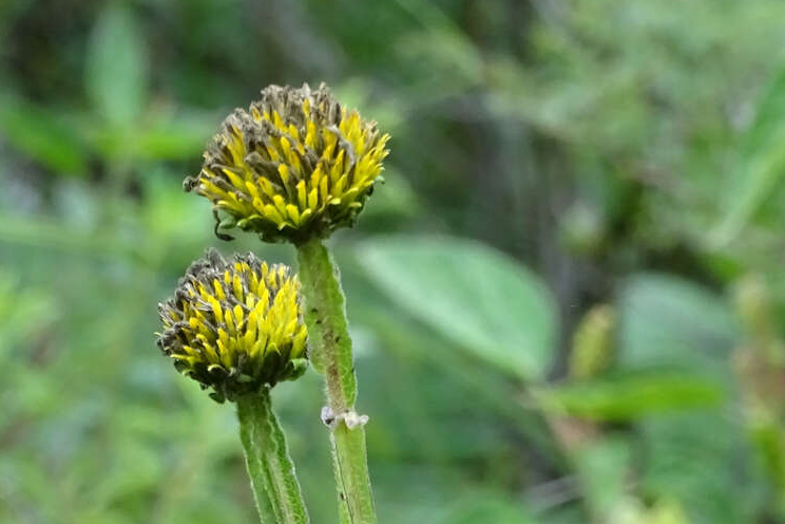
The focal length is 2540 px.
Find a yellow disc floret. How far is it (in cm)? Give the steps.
Location: (291, 165)
Endpoints: (187, 190), (389, 143)
Size in pixels = √((389 − 187)² + (190 − 143)²) = 207 px
Physical size ≈ 1.8 cm
Distance = focal length × physical size ÷ size in pixels = 2540 × 1.8 ÷ 207 = 22.1 cm
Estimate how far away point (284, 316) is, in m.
0.224
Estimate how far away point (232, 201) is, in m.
0.219
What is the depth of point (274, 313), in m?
0.223
